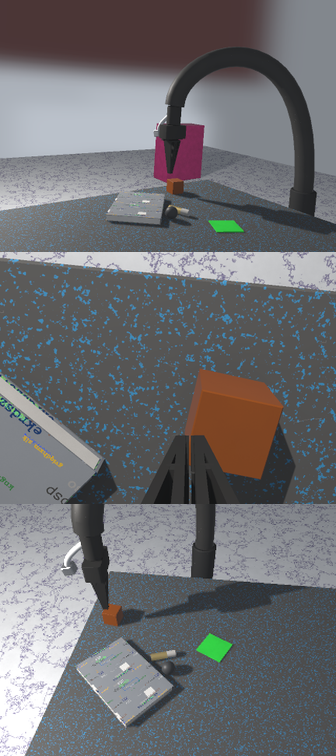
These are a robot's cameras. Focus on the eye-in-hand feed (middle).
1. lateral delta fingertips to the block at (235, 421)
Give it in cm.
2 cm to the right
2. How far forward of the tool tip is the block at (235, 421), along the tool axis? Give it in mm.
around 25 mm
